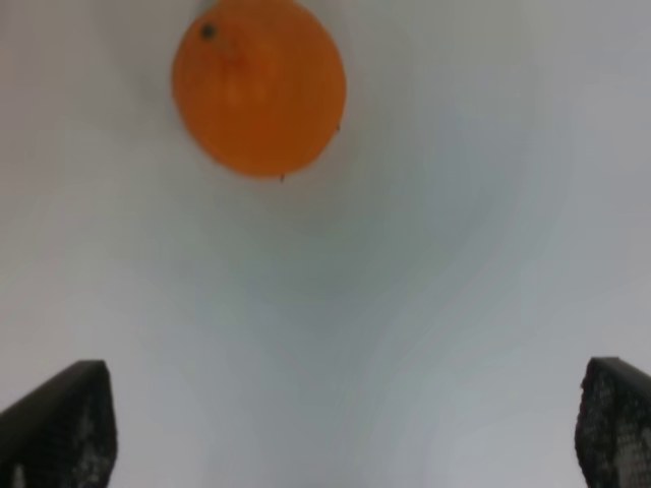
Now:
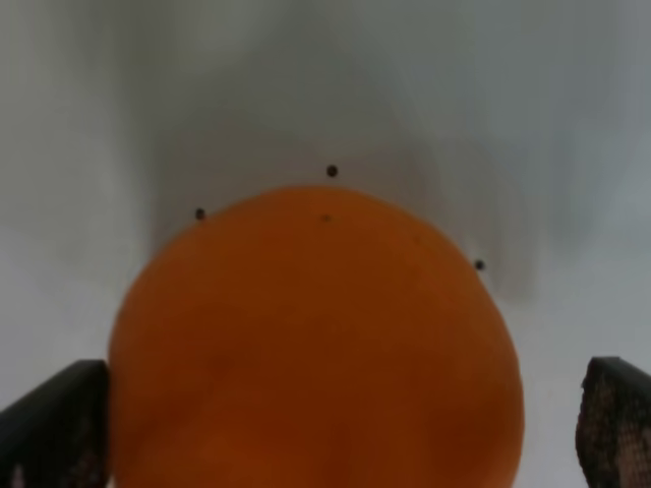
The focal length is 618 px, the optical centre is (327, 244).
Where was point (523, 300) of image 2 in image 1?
[349, 75]
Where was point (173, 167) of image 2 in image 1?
[183, 29]
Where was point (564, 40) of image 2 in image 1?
out of view
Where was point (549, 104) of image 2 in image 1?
out of view
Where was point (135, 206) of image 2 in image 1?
[166, 49]
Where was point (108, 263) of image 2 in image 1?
[154, 77]
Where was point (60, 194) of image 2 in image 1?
[132, 46]
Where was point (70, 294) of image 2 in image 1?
[136, 93]
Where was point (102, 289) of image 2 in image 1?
[151, 89]
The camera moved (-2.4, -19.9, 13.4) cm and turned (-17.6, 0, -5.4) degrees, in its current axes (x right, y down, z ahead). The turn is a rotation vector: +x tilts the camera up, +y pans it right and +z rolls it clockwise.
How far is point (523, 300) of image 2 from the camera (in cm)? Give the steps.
Same point in image 1: (349, 75)
Lens distortion: small
Without the rotation = (349, 75) rotated by (17.6, 0, 5.4) degrees = (380, -152)
Shift in y = -152 − 300 = -452 px
Pixels from centre = -152 − 244 = -396 px
Depth = (focal length × move down − pixels from centre × move ahead) / shift = (618 × (-19.9) − (-396) × 13.4) / (-452) = (-12298.2 − (-5306.4)) / (-452) = -6991.8 / (-452) = 15.5 cm
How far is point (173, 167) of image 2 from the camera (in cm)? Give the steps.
Same point in image 1: (183, 29)
Lens distortion: small
Without the rotation = (183, 29) rotated by (17.6, 0, 5.4) degrees = (191, -234)
Shift in y = -234 − 167 = -401 px
Pixels from centre = -234 − 244 = -478 px
Depth = (focal length × move down − pixels from centre × move ahead) / shift = (618 × (-19.9) − (-478) × 13.4) / (-401) = (-12298.2 − (-6405.2)) / (-401) = -5893 / (-401) = 14.7 cm
